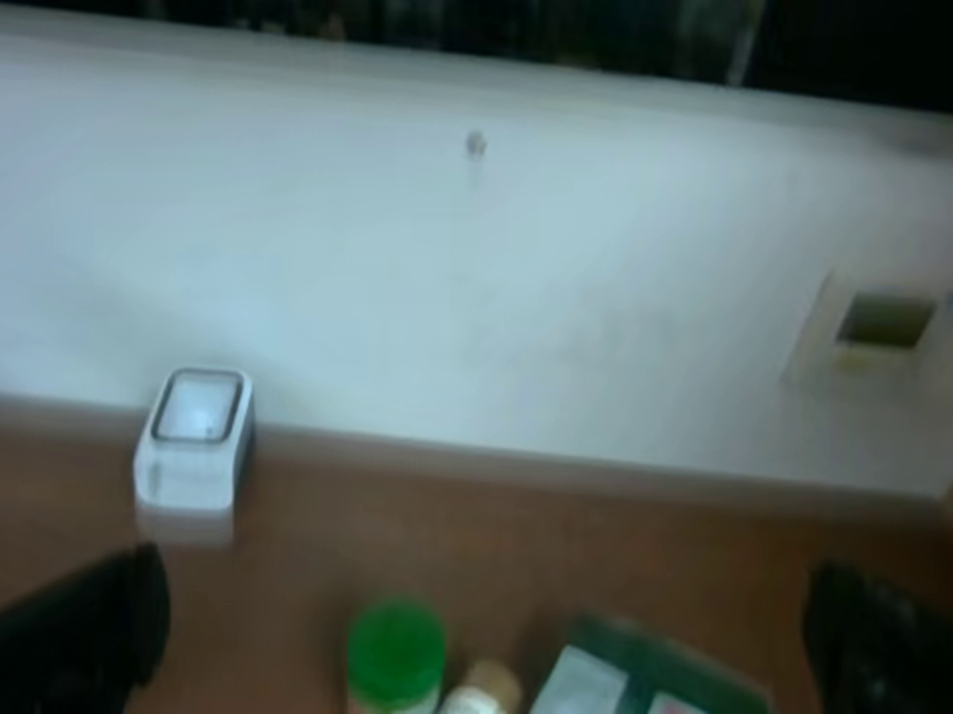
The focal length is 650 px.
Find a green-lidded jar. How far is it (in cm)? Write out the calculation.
Location: (398, 645)
Endpoints: (348, 657), (443, 657)
Span in the image = 443 - 348 = 95 px
Actual span ~ 6.2 cm
Depth = focal length * actual span / span in the image = 650 * 6.2 / 95 = 42.4 cm
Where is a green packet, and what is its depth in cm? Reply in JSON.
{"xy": [626, 673], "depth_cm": 44.9}
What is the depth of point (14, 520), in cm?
58.3
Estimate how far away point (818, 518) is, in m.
0.702
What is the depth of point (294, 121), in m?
0.554
